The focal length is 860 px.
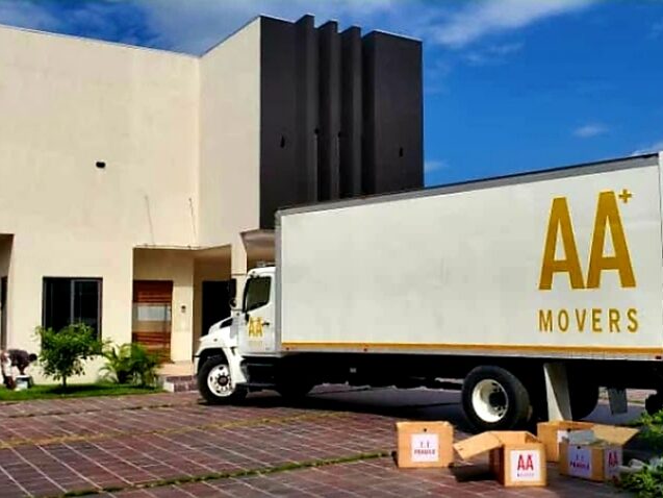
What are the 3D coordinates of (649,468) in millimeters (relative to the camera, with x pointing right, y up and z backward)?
(2634, -1813, -6962)

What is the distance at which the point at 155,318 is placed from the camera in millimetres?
20403

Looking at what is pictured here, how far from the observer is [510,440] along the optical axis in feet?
26.0

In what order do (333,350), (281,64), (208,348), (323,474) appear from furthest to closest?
(281,64) → (208,348) → (333,350) → (323,474)

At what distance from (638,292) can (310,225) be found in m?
5.33

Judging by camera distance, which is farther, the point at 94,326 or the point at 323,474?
the point at 94,326

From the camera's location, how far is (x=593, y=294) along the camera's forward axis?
9430 millimetres

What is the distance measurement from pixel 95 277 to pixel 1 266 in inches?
105

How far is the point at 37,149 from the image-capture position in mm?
18522

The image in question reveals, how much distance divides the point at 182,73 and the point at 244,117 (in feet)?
9.69

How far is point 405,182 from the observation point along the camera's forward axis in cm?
1942

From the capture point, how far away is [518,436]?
8065mm

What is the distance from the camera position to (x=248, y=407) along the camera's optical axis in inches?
561

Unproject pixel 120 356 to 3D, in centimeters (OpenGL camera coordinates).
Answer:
(-447, -229, -1852)

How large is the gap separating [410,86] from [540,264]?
10.5 meters

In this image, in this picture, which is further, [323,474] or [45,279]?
[45,279]

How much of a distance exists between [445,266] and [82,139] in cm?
1077

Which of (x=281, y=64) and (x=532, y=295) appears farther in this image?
(x=281, y=64)

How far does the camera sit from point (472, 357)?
36.2 ft

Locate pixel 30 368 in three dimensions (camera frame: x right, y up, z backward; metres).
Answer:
(-6.25, -2.48, -18.29)

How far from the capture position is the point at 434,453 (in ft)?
28.5

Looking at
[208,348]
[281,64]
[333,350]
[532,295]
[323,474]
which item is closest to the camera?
[323,474]

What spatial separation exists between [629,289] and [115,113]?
13.3 m
